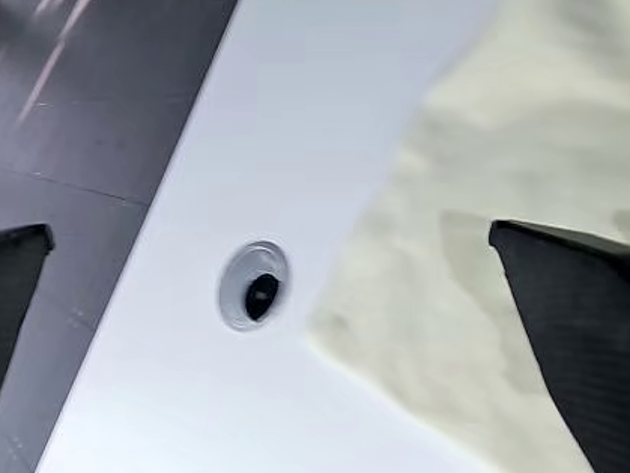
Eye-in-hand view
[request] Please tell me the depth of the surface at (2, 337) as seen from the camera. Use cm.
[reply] ~8.0 centimetres
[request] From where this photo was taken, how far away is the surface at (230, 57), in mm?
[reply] ~440 millimetres
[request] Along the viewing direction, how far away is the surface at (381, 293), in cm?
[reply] ~25.4 centimetres
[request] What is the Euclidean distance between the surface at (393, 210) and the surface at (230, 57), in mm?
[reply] ~265 millimetres
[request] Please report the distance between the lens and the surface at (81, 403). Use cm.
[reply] ~38.4 centimetres
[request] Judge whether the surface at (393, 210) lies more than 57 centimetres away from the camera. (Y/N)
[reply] N
